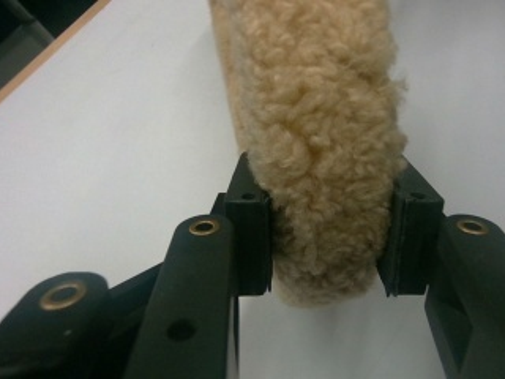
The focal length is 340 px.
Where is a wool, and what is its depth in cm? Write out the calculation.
Position in the image: (321, 119)
Opposite edges: (248, 156), (397, 130)
Size in the image = sqrt((397 - 248)^2 + (156 - 130)^2) = 151 px
Real size: about 3.8 cm
Distance from the camera = focal length * real size / size in the image = 340 * 3.8 / 151 = 8.6 cm
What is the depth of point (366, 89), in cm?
8.2
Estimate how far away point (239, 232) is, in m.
0.086
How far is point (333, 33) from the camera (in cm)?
8.0
